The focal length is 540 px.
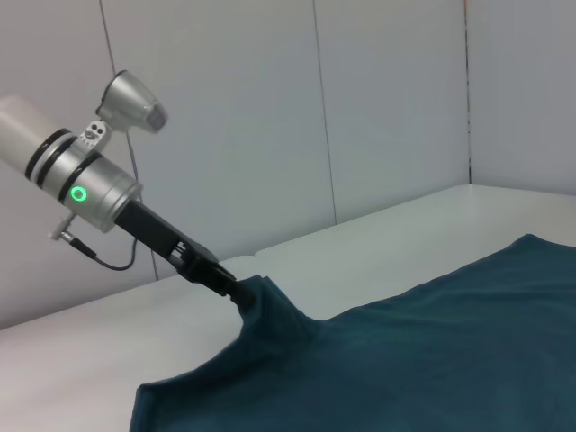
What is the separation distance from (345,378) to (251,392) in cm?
9.2

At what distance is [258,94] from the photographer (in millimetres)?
901

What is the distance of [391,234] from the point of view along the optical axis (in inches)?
38.24

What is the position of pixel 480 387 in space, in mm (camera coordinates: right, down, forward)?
(166, 152, 491)

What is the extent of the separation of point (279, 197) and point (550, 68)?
562mm

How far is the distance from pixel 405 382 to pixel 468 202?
2.181 ft

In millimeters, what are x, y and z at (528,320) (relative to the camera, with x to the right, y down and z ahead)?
(253, 112, 593)

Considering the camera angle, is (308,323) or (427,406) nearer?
(427,406)

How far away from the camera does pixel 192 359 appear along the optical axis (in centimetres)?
61.6

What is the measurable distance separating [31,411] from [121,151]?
38.1 centimetres

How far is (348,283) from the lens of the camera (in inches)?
30.40

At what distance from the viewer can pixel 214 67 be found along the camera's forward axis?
84.8 cm

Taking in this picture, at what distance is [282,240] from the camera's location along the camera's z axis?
100.0 centimetres

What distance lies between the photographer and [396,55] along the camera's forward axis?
105.0 centimetres

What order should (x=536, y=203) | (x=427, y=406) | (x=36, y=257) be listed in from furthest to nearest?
(x=536, y=203) > (x=36, y=257) > (x=427, y=406)

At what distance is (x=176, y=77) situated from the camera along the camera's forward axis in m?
0.82

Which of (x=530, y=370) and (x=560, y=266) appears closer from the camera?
(x=530, y=370)

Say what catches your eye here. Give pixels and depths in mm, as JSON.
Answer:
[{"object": "panelled wall", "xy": [360, 108], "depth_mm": 1030}]
